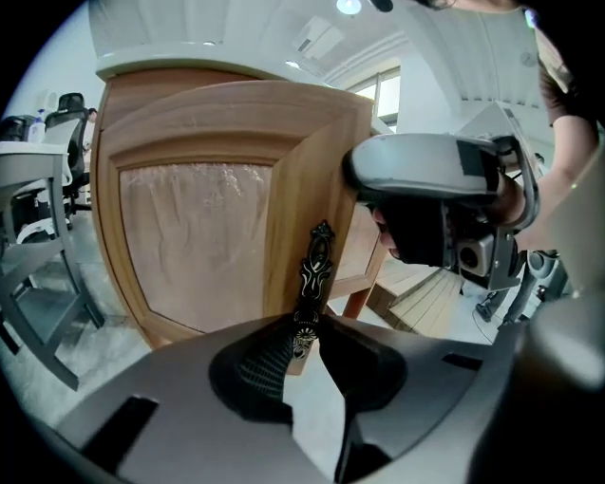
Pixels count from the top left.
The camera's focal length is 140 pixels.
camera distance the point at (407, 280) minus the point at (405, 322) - 260 mm
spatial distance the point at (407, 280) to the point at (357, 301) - 755 mm
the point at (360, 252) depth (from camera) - 333 mm
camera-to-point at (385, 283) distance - 827 mm
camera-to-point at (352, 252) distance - 321 mm
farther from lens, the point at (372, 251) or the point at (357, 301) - the point at (357, 301)
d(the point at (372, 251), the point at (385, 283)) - 632 mm
